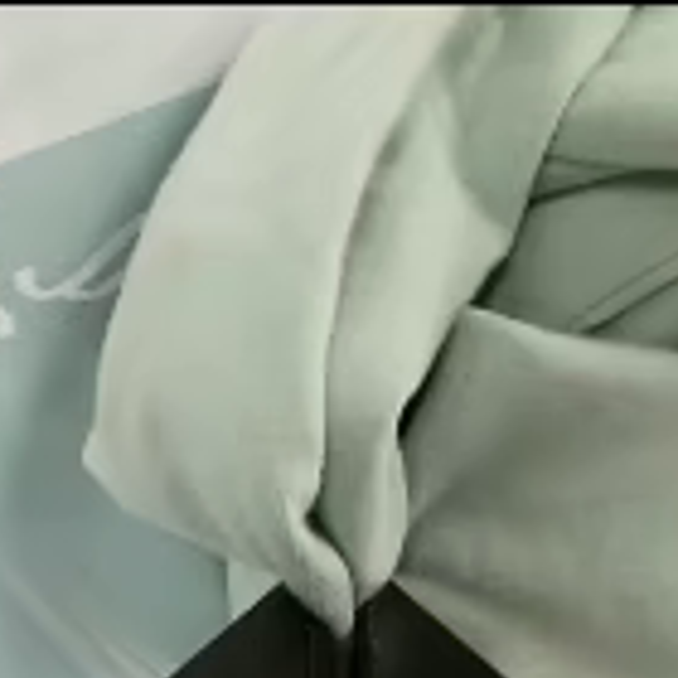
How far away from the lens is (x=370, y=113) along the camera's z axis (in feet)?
0.525

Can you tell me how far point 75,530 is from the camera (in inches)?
6.96

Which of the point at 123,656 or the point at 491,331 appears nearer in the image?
the point at 491,331

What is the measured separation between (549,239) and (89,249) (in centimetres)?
6.7

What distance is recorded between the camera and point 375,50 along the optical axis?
6.54 inches

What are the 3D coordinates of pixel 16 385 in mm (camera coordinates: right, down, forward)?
(-46, 7, 167)

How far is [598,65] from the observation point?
0.559ft

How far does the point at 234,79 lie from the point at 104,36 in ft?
0.062

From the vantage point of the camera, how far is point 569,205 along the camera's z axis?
0.170m

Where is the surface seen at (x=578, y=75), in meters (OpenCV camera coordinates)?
(0.034, -0.038, 0.169)

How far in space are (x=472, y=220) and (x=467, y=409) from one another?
2.8 centimetres

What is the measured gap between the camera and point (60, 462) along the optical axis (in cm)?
17.4

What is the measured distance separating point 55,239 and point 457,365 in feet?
0.197

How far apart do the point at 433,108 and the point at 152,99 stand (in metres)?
0.041

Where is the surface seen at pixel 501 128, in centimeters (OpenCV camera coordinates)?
(2.3, -3.0, 16.8)

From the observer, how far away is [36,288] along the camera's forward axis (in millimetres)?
167

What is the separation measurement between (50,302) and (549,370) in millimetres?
71

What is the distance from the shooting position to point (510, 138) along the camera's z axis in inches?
6.59

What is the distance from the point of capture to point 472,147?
16.7 cm
